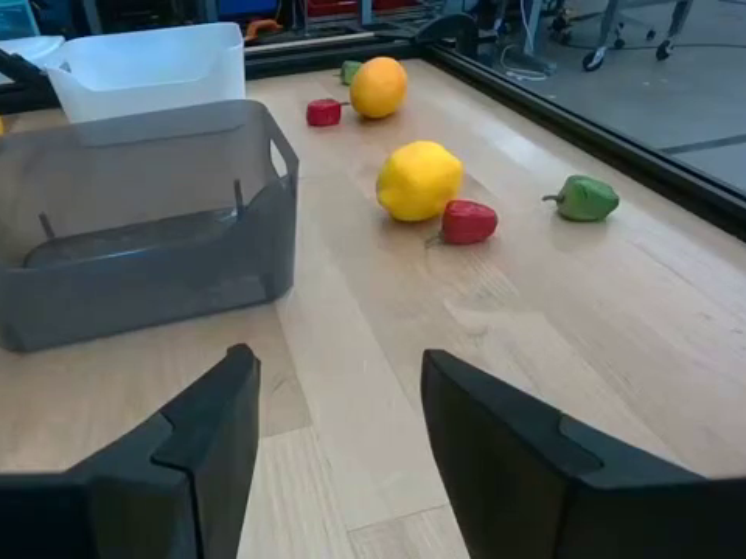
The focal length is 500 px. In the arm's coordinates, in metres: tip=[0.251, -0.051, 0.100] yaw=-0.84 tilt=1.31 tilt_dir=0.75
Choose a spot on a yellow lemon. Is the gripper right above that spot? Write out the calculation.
Yellow lemon: at (418, 177)
Going straight down, the gripper lands: below the image
Gap right in the image ≈ 0.064 m
Gap up in the image ≈ 0.233 m
Image right, in the arm's axes = (cos(yaw), sin(yaw)) = (cos(-0.84), sin(-0.84)) = (0.667, -0.745)
Image up, in the arm's axes = (-sin(yaw), cos(yaw)) = (0.745, 0.667)
Move = gap right * image right + gap up * image up = 0.064 * (0.667, -0.745) + 0.233 * (0.745, 0.667) = (0.216, 0.108) m
New position = tip + move = (0.251, -0.051) + (0.216, 0.108) = (0.467, 0.057) m
Length of the move = sqrt(0.216^2 + 0.108^2) = 0.241 m
Lined up (within 0.02 m)? 0.241 >= 0.02, so no
